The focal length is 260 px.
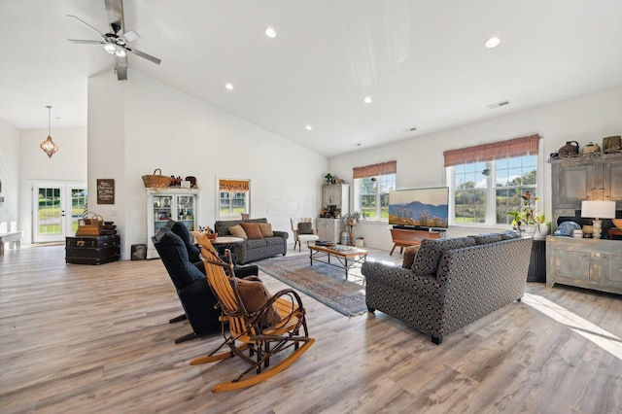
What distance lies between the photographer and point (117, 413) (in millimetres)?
1554

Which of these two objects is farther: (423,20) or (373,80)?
(373,80)

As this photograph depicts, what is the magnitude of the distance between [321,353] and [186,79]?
5990 mm

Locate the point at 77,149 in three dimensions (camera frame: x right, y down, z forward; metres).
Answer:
(-7.23, -1.79, 8.15)

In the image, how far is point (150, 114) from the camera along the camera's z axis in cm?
599

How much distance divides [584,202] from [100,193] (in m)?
8.76

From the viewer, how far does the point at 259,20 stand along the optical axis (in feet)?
11.7

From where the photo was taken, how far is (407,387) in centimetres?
179

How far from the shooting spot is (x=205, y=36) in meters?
4.14

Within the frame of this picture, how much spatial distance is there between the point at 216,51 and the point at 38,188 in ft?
24.7

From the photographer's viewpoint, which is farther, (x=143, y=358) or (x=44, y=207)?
(x=44, y=207)

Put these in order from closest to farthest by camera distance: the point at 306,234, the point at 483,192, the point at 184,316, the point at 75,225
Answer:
the point at 184,316
the point at 483,192
the point at 306,234
the point at 75,225

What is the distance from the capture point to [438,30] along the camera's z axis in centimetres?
313

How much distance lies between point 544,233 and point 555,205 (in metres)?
0.46

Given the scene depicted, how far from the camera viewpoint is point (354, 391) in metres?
1.75

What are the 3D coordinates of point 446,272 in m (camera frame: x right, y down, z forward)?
(1.16, 0.56, 2.26)

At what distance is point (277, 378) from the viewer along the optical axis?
1.88m

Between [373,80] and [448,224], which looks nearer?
[373,80]

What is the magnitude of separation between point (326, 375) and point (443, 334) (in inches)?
45.5

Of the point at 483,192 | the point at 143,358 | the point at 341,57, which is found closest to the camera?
the point at 143,358

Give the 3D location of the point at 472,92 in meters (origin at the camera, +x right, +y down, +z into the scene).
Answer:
(2.59, -1.83, 4.21)

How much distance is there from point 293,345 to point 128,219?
5334 mm

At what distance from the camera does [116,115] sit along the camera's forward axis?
5.73 m
